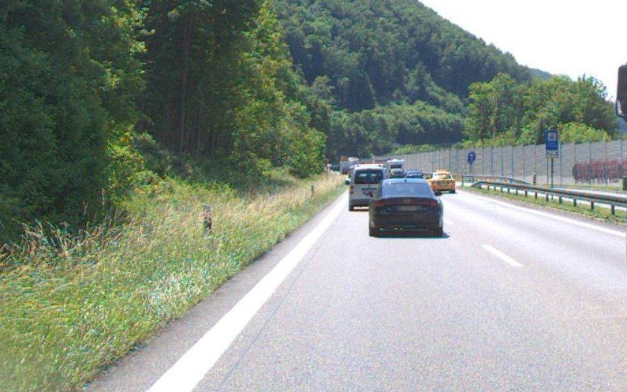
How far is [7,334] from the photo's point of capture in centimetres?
893

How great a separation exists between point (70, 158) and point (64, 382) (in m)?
16.2

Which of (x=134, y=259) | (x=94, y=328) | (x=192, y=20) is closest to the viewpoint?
(x=94, y=328)

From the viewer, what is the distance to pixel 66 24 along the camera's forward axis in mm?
24118

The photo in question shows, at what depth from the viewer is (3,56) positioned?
71.3ft

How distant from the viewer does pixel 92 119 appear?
2563 centimetres

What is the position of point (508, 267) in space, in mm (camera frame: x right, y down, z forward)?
(3278, 1154, 21298)

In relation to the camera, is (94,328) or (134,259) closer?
(94,328)

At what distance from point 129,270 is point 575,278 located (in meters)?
7.66

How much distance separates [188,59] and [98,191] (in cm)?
5060

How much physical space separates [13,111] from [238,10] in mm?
54111

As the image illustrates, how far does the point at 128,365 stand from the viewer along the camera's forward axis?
1049 centimetres

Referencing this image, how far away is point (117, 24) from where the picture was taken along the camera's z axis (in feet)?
93.4

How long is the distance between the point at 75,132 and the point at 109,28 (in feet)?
15.6

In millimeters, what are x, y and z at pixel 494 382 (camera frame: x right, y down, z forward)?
(1343, 1317, 9372)

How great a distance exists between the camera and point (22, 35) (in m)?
22.5

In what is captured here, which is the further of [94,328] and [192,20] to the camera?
[192,20]

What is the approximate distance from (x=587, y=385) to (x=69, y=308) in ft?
13.8

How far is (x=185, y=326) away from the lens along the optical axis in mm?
13194

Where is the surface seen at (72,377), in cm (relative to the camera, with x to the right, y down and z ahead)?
(-169, 122, 913)

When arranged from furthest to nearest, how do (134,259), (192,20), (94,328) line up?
(192,20) > (134,259) > (94,328)

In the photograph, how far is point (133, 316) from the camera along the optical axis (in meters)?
11.7
